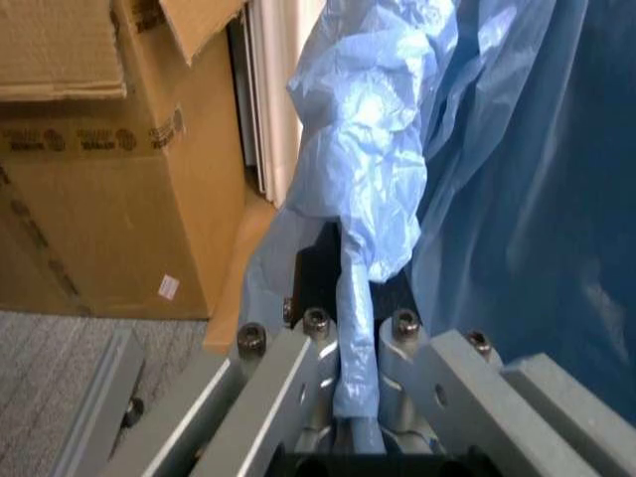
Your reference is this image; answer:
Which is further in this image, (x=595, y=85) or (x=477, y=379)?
(x=595, y=85)

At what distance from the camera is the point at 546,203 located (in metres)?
0.20

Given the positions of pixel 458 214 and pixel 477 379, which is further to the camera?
pixel 458 214

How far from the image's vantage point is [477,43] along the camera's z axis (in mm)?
155

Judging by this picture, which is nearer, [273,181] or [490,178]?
[490,178]

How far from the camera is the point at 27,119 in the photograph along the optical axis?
0.45 meters

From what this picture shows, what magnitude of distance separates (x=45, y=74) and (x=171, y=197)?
189 mm

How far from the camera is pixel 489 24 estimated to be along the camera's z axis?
152mm

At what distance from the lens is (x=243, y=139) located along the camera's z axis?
871mm

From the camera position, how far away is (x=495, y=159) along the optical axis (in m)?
0.20

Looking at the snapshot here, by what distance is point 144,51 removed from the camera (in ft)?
1.40

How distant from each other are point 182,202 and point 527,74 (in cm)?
49.6

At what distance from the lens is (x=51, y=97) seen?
1.327 ft

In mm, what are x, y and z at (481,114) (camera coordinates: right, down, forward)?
(91, -51, 177)

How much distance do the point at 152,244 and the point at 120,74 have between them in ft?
0.80

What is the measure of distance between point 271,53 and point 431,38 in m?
0.64

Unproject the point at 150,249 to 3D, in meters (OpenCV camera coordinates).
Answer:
(-0.295, 0.015, 0.574)
